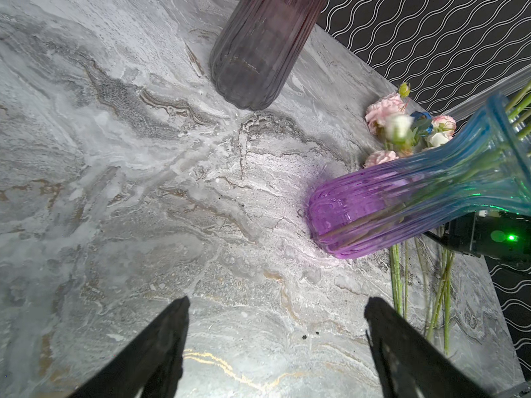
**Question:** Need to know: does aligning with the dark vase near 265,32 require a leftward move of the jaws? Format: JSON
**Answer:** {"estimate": true}

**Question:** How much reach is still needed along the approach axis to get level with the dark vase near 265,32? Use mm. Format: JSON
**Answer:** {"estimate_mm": 219}

